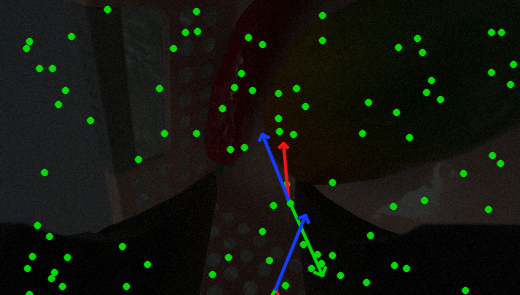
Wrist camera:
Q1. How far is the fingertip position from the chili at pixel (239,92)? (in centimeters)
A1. around 5.1 cm

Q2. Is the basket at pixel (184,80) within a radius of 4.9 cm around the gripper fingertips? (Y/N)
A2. N

